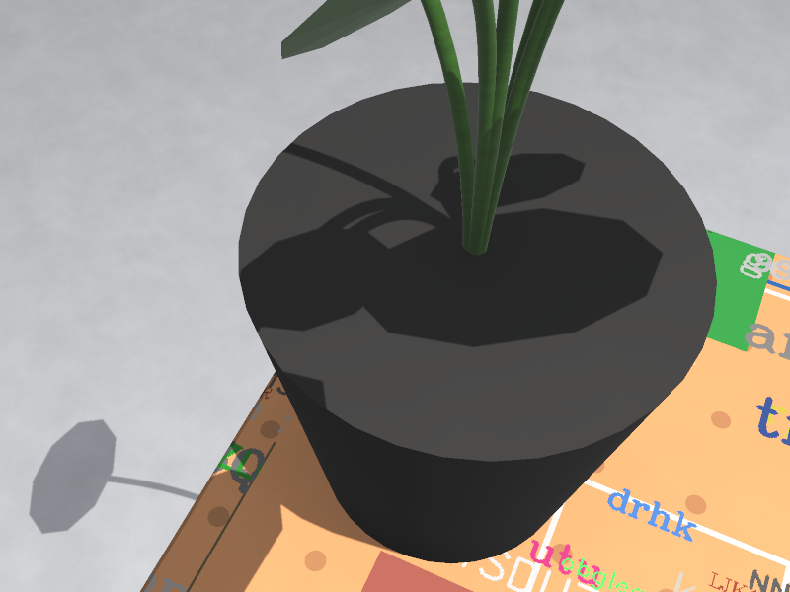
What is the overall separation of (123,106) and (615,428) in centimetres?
126.4

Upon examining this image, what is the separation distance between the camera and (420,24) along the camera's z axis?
151.8cm

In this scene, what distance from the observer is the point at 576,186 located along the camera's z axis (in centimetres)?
29.2

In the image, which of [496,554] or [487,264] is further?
[496,554]

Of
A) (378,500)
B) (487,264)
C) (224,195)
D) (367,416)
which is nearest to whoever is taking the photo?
(367,416)

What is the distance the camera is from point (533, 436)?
9.63 inches

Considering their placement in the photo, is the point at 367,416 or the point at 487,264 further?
the point at 487,264

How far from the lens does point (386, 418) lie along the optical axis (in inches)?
9.69

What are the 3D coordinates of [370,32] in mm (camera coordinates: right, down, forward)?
(-36, -393, 1504)

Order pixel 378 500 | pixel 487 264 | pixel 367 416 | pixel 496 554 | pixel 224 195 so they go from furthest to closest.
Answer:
1. pixel 224 195
2. pixel 496 554
3. pixel 378 500
4. pixel 487 264
5. pixel 367 416

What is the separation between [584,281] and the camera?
272mm

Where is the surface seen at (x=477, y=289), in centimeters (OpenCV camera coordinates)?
(2.2, -0.2, 27.0)

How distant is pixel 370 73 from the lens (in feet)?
4.76

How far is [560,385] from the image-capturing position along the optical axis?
9.97 inches

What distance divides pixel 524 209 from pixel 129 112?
3.926ft

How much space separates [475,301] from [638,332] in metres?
0.04

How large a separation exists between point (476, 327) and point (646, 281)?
0.05m

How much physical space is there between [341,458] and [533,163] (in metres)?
0.10

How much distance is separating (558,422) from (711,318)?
2.13 inches

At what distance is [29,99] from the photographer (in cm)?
140.0

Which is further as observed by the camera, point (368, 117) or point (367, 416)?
point (368, 117)

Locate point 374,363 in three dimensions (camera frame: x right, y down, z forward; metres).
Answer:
(-0.005, 0.017, 0.255)

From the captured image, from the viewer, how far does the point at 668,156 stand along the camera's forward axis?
1.37m
